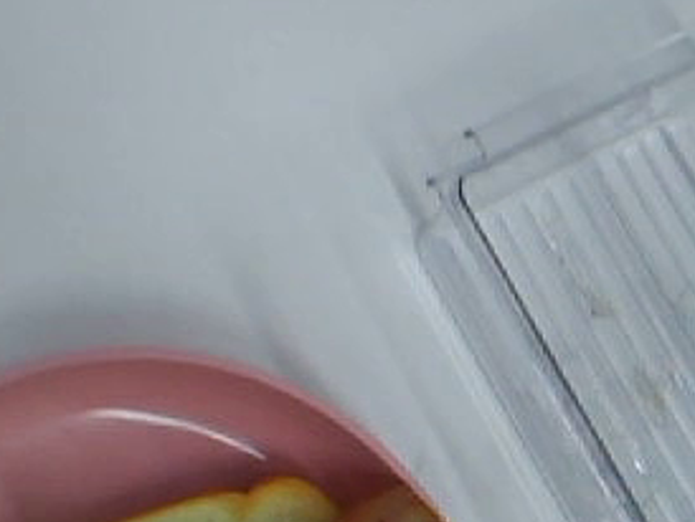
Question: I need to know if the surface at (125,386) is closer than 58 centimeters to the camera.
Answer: yes

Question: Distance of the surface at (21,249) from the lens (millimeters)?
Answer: 379 millimeters

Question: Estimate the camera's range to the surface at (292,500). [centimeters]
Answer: 36.0 centimeters

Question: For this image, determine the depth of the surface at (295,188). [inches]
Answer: 16.2 inches

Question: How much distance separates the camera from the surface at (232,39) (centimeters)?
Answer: 41.8 centimeters

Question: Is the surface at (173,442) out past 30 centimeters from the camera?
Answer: yes

